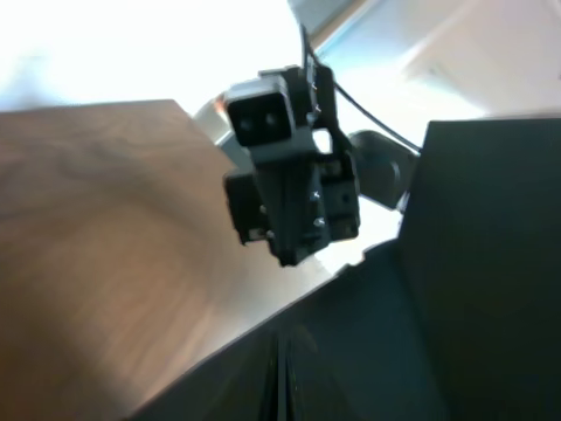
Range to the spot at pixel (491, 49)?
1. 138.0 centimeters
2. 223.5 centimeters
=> 2.
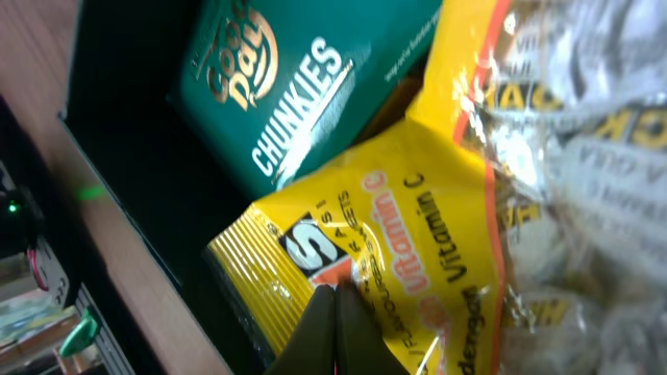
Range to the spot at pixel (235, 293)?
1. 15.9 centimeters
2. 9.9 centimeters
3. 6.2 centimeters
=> 2.
